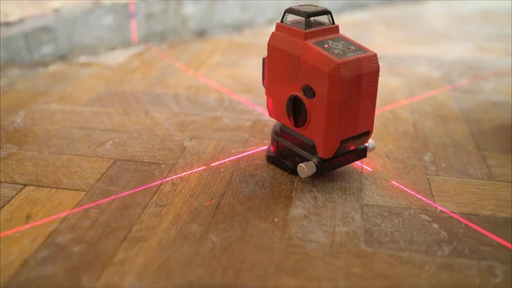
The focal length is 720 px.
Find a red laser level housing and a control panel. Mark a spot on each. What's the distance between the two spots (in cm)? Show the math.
Red laser level housing: at (321, 80), depth ≈ 52.5 cm
Control panel: at (340, 48), depth ≈ 53.1 cm
Difference in the image plane ≈ 2.9 cm
Depth difference = 53.1 - 52.5 = 0.6 cm
Total distance = √(difference in the image plane² + depth difference²) = √(2.9² + 0.6²) = 3.0 cm
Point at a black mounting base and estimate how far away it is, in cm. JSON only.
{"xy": [305, 152], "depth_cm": 56.9}
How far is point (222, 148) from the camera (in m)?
0.632
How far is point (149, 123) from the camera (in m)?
0.675
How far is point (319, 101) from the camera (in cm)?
53.3
